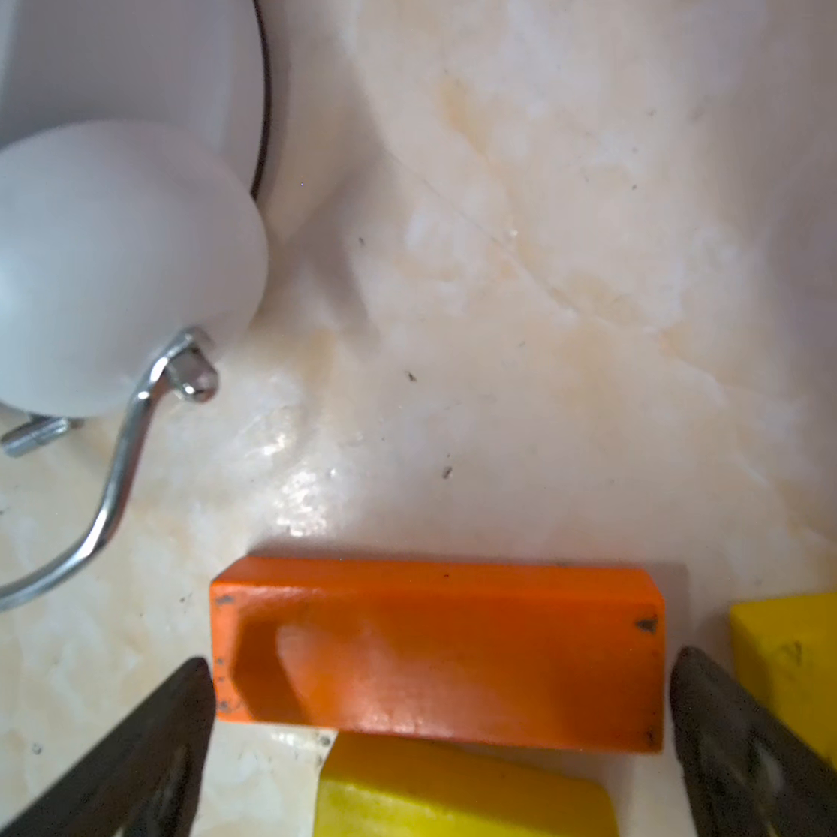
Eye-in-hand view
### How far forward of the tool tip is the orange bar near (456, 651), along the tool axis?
0.006 metres.

